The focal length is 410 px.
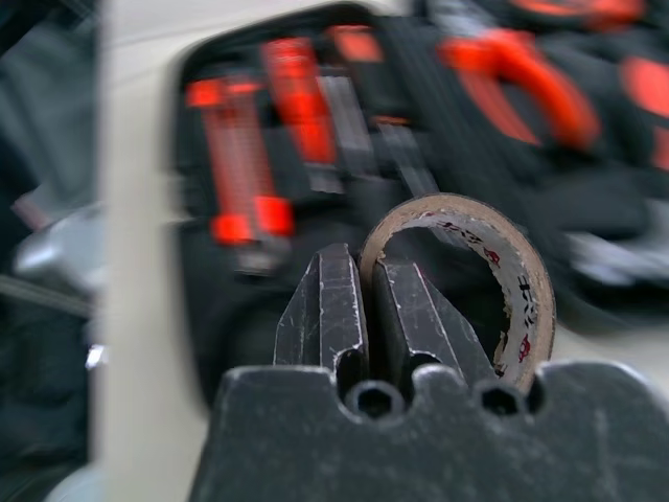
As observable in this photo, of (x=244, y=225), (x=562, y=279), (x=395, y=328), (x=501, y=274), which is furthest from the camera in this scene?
(x=244, y=225)

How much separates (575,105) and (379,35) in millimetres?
115

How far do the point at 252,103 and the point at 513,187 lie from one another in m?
0.150

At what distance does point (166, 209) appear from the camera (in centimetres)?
23.7

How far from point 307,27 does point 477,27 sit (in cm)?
10.4

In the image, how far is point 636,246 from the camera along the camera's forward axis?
16.9 cm

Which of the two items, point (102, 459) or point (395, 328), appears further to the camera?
point (102, 459)

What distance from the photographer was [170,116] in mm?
246

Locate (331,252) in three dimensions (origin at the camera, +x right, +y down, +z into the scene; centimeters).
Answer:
(0.0, 0.1, 9.1)

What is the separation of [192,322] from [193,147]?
10.6 centimetres

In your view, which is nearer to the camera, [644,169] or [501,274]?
[501,274]

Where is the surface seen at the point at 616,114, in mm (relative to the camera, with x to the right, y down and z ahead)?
(135, -63, 195)

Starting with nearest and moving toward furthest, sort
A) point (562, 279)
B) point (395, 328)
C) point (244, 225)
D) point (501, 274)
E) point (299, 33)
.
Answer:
1. point (395, 328)
2. point (501, 274)
3. point (562, 279)
4. point (244, 225)
5. point (299, 33)

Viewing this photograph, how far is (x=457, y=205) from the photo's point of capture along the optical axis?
0.328ft

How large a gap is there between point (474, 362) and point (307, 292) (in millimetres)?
31

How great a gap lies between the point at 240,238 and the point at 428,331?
0.142 m

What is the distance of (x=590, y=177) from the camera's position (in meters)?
0.185

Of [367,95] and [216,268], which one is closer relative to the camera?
[216,268]

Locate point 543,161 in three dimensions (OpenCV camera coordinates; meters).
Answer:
(0.099, -0.041, 0.193)

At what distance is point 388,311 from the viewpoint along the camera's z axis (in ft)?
0.241

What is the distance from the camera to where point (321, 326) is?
0.066 metres

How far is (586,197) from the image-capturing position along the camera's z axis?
0.181 m

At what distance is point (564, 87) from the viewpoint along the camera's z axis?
208mm
